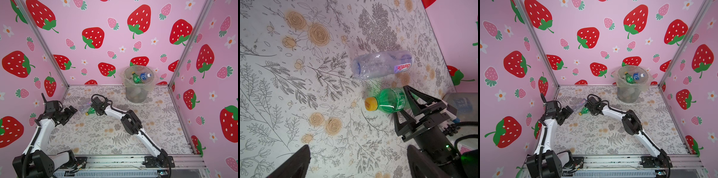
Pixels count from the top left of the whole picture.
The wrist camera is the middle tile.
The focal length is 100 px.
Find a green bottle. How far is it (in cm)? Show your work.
Pixel: (389, 100)
Opposite edges: (382, 89), (389, 113)
Size in the image = √((389 − 382)² + (113 − 89)²) = 25 px
Actual size ≈ 5.8 cm
Distance from the camera = focal length × actual size / size in the image = 100 × 5.8 / 25 = 23.2 cm
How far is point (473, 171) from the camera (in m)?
0.143
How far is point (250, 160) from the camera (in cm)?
16.4
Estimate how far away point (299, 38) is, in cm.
18.4
